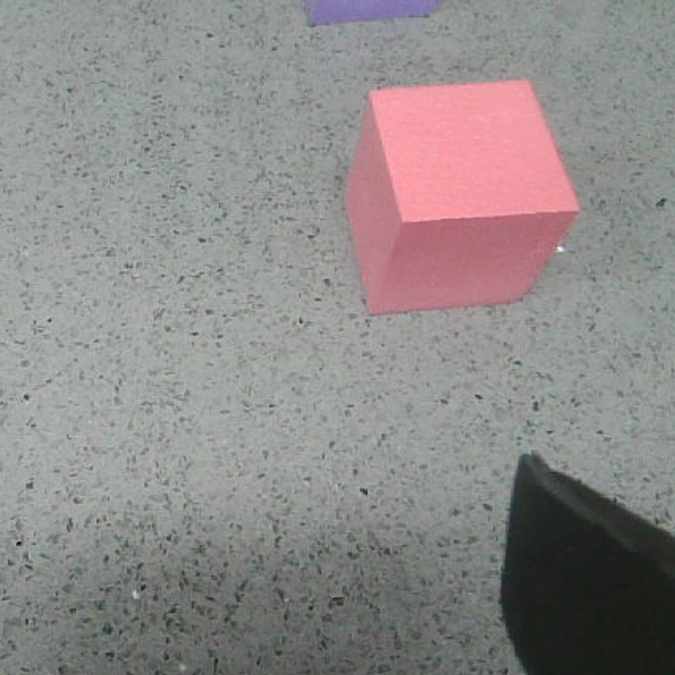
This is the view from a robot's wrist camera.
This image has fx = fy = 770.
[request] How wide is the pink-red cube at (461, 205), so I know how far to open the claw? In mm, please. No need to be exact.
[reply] 85 millimeters
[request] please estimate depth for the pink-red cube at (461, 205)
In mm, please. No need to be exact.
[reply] 254 millimeters
